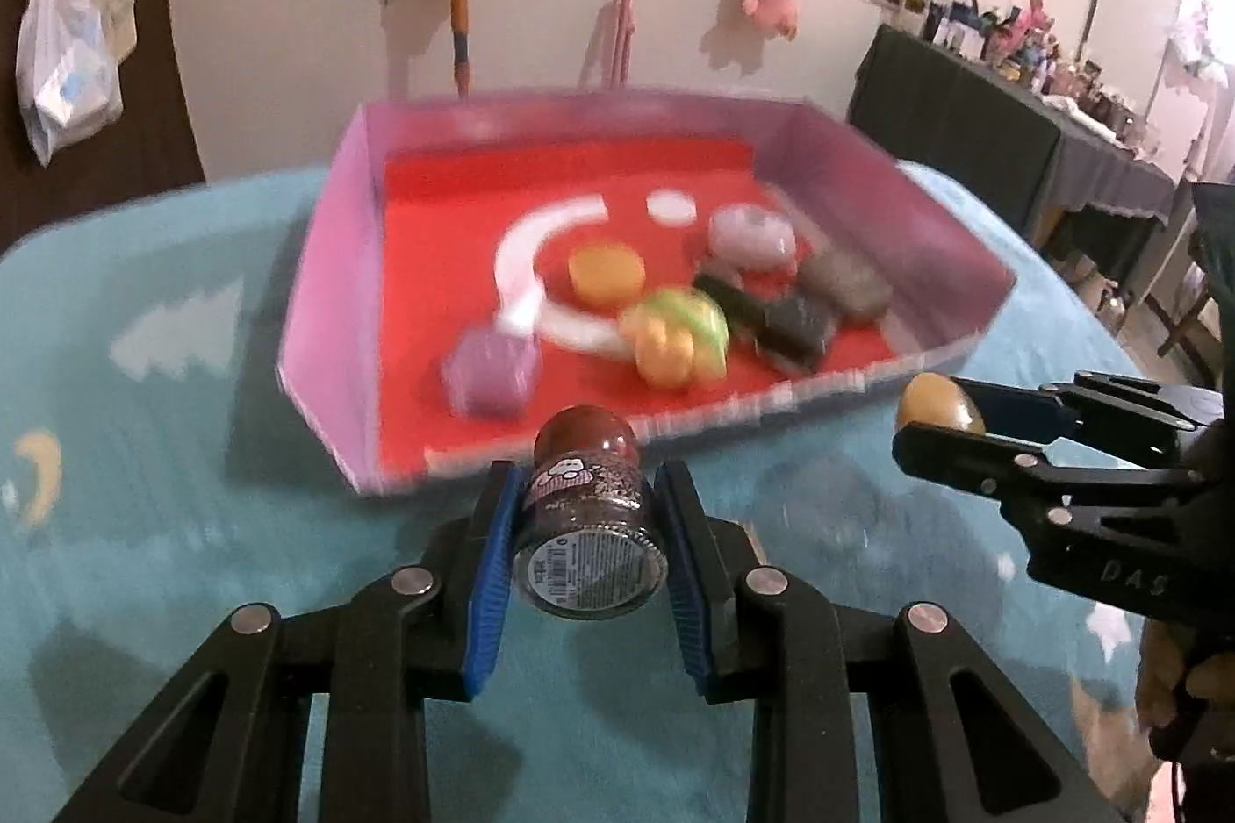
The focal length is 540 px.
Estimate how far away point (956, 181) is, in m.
1.061
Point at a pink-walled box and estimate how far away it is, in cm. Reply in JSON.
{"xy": [845, 193], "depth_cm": 33.0}
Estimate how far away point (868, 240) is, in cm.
31.7
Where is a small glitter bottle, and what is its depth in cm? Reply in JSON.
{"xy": [587, 557], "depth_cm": 9.3}
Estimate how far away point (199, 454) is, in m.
0.186
